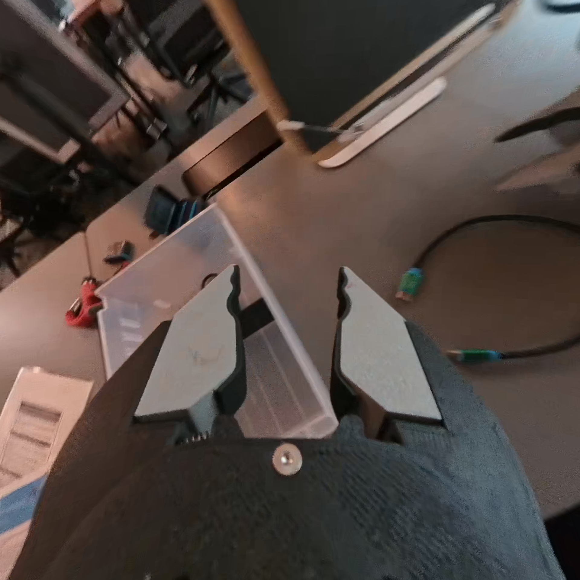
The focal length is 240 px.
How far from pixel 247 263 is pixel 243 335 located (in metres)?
0.11

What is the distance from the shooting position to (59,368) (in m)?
0.46

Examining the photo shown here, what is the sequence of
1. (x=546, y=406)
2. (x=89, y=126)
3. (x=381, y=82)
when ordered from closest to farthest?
(x=546, y=406) → (x=381, y=82) → (x=89, y=126)

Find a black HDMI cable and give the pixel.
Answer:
[470,224]

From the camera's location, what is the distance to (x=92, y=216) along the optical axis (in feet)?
6.18

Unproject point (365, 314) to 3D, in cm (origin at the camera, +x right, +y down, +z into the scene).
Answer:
(2.9, 0.9, 9.4)

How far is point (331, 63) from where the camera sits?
262 millimetres

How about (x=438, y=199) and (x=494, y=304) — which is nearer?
(x=494, y=304)

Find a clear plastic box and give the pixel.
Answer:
(175, 282)

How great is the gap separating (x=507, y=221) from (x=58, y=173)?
92.99 inches

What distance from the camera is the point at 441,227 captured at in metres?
0.32

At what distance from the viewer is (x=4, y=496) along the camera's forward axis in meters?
0.40

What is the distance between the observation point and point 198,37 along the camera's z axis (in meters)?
1.32

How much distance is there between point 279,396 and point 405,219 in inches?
11.50

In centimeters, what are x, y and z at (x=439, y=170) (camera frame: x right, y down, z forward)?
(21.0, -16.8, 34.2)

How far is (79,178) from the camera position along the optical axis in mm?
1888

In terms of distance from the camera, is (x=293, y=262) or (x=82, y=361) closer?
(x=293, y=262)

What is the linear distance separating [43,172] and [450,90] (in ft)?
7.41

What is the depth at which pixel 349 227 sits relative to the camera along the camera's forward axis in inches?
14.15
